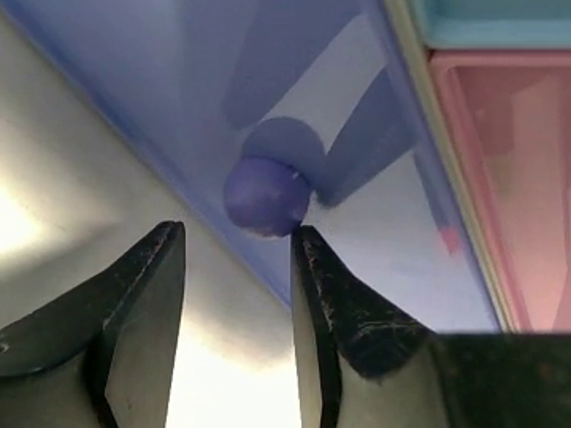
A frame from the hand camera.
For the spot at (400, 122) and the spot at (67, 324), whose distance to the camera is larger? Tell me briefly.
Farther: the spot at (400, 122)
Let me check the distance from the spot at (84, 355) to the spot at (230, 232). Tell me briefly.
They're about 10.9 cm apart.
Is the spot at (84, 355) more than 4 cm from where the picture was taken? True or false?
True
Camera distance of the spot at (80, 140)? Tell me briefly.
The spot at (80, 140) sits about 14.1 cm away.
